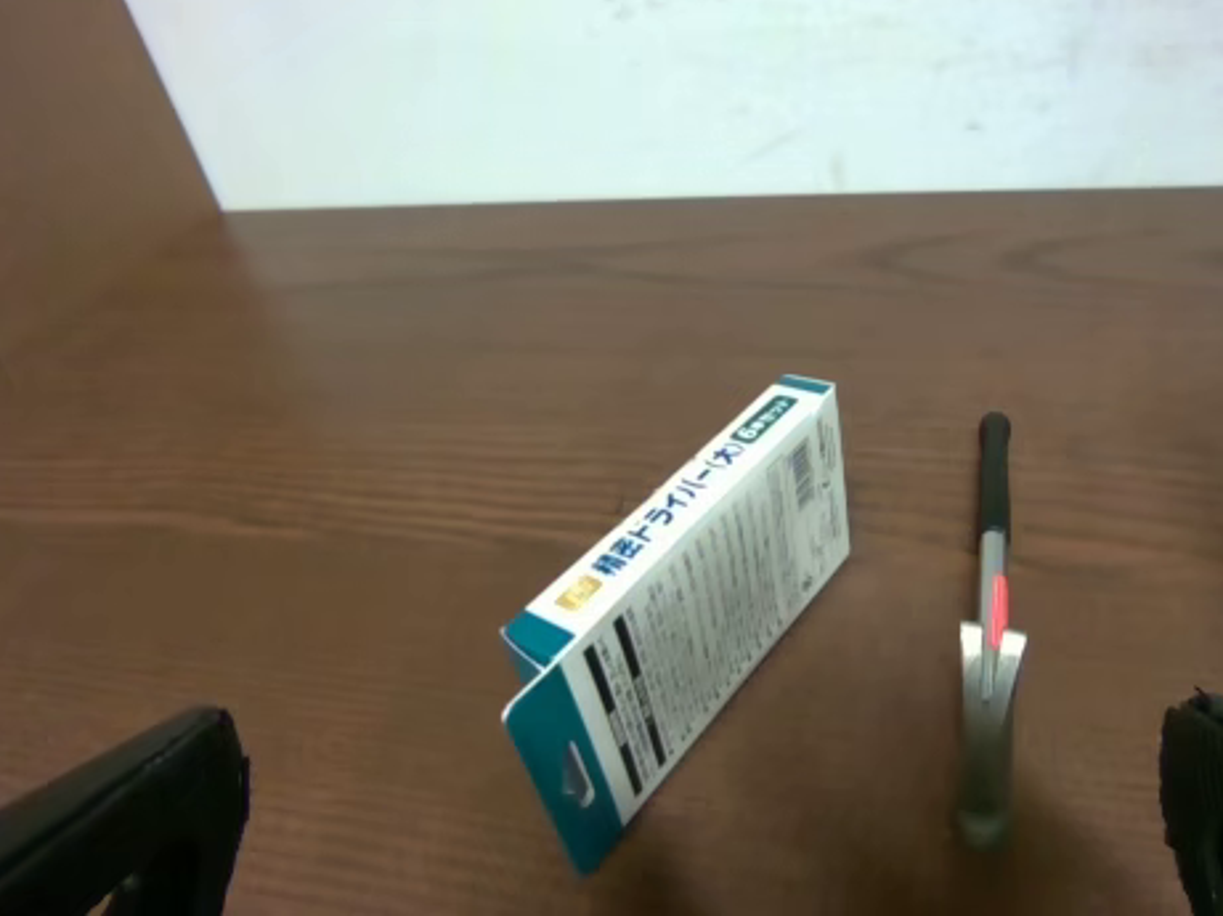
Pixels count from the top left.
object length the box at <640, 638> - 0.145 metres.
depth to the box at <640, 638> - 0.230 metres.
